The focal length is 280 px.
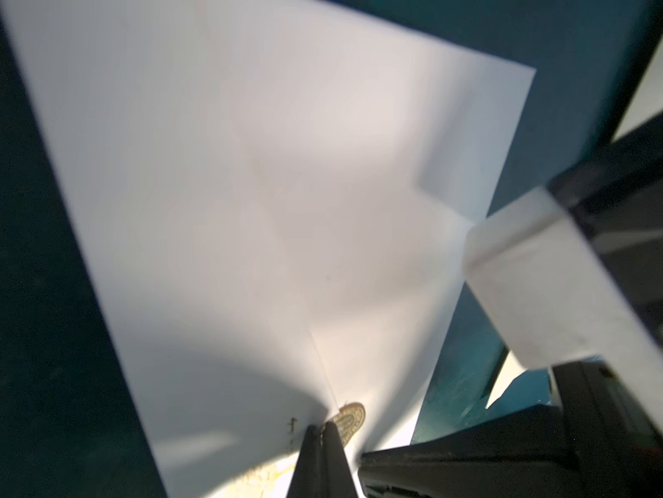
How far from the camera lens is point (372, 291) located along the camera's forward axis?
0.085 metres

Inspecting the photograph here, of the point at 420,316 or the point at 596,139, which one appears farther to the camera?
the point at 596,139

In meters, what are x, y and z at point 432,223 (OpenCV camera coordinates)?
(0.031, -0.007, 0.088)

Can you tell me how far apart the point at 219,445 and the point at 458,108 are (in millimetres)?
106

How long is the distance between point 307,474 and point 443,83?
0.095 meters

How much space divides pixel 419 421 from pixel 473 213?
0.111 meters

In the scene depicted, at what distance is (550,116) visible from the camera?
0.102 m

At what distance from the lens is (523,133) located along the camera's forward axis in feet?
0.321

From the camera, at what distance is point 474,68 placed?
2.86 inches

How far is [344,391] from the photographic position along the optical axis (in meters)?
0.097

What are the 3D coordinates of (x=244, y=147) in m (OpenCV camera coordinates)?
(-0.016, -0.017, 0.050)

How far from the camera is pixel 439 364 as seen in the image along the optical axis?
0.445 ft

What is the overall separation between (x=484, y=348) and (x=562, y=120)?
11.2 cm

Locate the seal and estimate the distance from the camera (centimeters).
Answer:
(349, 421), 10.6 centimeters

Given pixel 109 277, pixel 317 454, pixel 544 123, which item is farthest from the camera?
pixel 544 123

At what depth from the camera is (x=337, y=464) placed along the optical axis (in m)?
0.070

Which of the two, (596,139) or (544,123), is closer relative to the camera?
(544,123)

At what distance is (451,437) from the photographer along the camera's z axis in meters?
0.095
